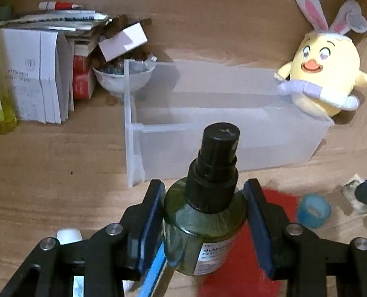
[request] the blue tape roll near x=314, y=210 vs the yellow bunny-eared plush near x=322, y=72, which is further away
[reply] I'd go with the yellow bunny-eared plush.
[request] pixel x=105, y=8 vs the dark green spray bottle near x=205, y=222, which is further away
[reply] I'd go with pixel x=105, y=8.
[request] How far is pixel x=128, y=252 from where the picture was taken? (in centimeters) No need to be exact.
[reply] Roughly 7 centimeters.
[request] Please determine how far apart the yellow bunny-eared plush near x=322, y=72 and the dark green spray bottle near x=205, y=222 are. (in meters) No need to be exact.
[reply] roughly 0.39 meters
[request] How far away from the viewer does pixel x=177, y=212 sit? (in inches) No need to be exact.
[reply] Its depth is about 4 inches.
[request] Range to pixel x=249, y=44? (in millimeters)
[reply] Approximately 431 millimeters.
